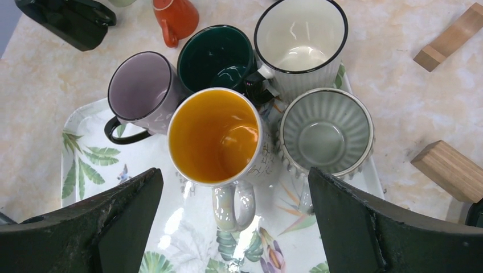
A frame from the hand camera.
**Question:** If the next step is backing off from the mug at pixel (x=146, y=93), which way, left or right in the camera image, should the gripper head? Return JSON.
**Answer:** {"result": "right"}

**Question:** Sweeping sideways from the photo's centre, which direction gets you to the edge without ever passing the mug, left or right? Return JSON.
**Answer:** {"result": "right"}

